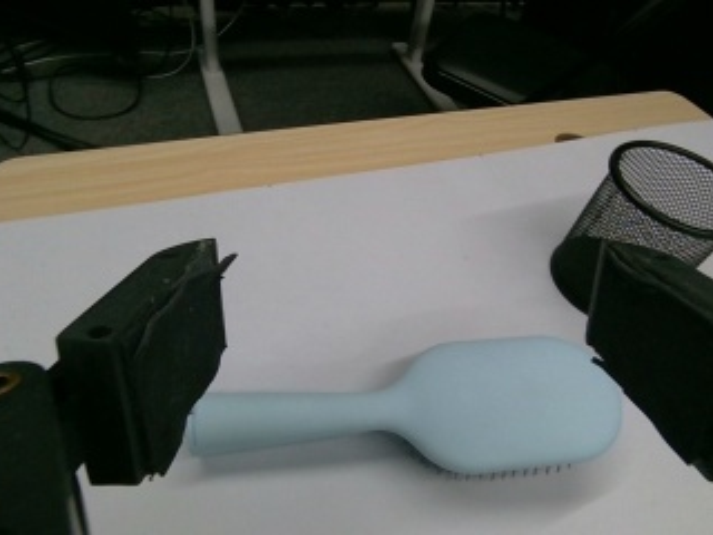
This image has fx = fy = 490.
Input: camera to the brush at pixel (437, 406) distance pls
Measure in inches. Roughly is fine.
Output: 10 inches
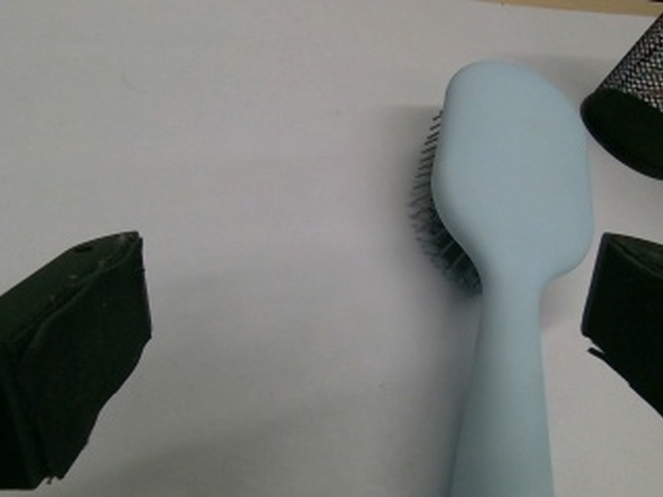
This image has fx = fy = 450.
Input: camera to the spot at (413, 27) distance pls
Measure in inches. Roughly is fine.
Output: 12 inches
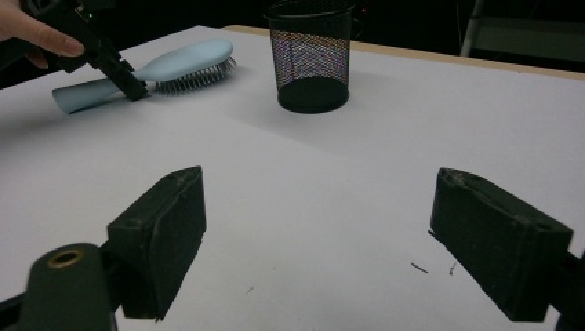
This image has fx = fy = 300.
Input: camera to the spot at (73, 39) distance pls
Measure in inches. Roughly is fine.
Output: 12 inches
